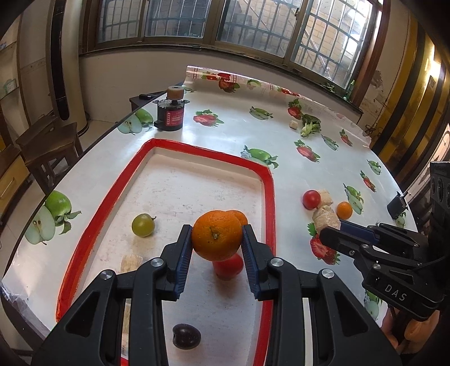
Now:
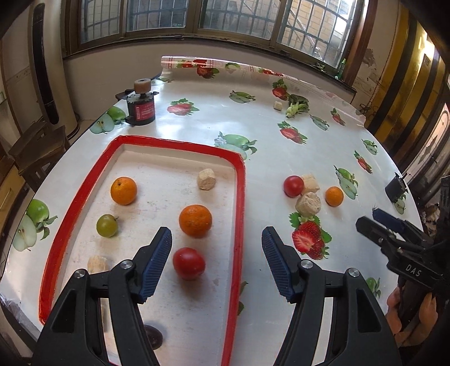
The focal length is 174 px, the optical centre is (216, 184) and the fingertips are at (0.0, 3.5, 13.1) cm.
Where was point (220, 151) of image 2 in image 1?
[248, 163]
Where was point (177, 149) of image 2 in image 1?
[208, 157]
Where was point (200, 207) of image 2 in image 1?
[233, 213]
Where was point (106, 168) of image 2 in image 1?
[138, 169]
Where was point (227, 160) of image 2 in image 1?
[255, 172]
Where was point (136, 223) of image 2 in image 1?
[172, 224]
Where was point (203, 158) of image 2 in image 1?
[232, 168]
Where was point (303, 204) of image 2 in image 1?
[321, 216]
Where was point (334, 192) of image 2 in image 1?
[345, 207]
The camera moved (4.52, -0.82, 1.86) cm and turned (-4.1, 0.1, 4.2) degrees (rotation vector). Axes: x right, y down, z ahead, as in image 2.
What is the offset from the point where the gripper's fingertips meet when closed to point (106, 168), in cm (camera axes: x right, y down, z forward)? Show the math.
Same point in image 1: (138, 169)
Lens distortion: too large to triangulate
Estimated depth: about 22.6 cm
Right of the camera: about -16.7 cm
Down from the camera: about -2.4 cm
Offset = (right, down, depth) - fingertips = (-16.7, -2.4, 22.6) - (0.0, 3.5, 13.1) = (-16.7, -5.9, 9.5) cm
If I closed now, would that point be between the fingertips? no
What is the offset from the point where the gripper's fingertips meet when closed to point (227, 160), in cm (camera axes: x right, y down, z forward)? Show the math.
Same point in image 1: (255, 172)
Lens distortion: small
With the camera's turn undone = (255, 172) rotated by (4.1, -0.1, -4.2) degrees = (254, 157)
Shift in x = 254 - 227 = 27 px
Pixels from centre = 254 - 216 = 38 px
Depth = (focal length * move right - pixels from centre * move ahead) / shift = (174 * 4.52 - 38 * 1.86) / 27 = (786.48 - 70.68) / 27 = 715.8 / 27 = 26.5 cm
Right of the camera = (x - centre x) * depth / focal length = (227 - 216) * 26.5 / 174 = 1.7 cm
Down from the camera = (y - centre y) * depth / focal length = (160 - 184) * 26.5 / 174 = -3.7 cm
Offset = (right, down, depth) - fingertips = (1.7, -3.7, 26.5) - (0.0, 3.5, 13.1) = (1.7, -7.2, 13.4) cm
If I closed now, would that point be between the fingertips? no
